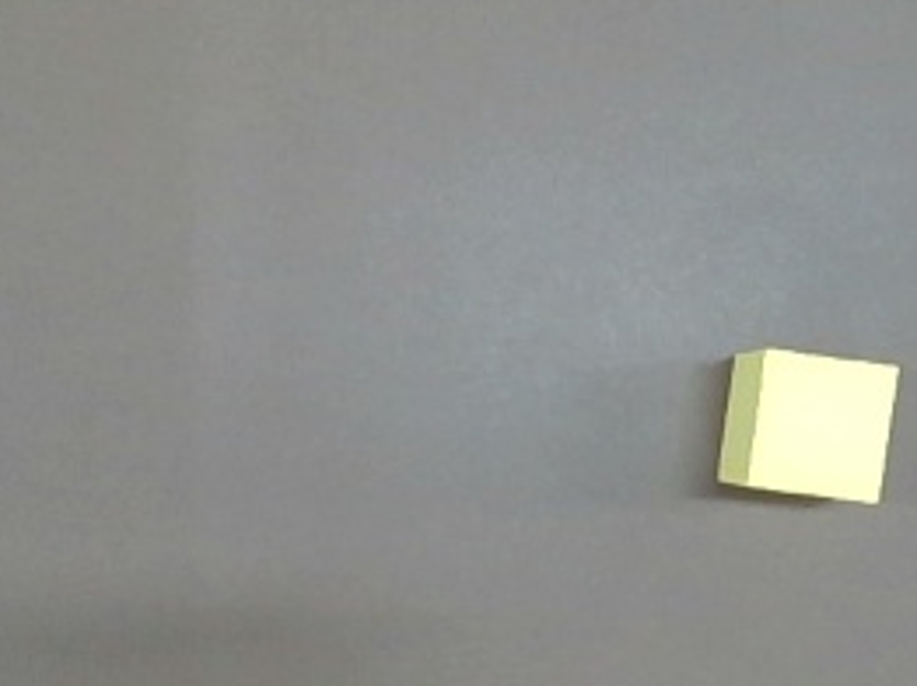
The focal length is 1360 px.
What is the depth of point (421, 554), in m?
0.658
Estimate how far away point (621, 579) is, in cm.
66.0
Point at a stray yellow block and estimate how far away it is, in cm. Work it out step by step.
Pixel: (813, 418)
Edge pixels: (798, 495), (817, 353)
Span in the image = sqrt((817 - 798)^2 + (495 - 353)^2) = 143 px
Actual span: about 6.3 cm
Distance = focal length * actual span / span in the image = 1360 * 6.3 / 143 = 59.9 cm
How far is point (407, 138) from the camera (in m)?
0.643
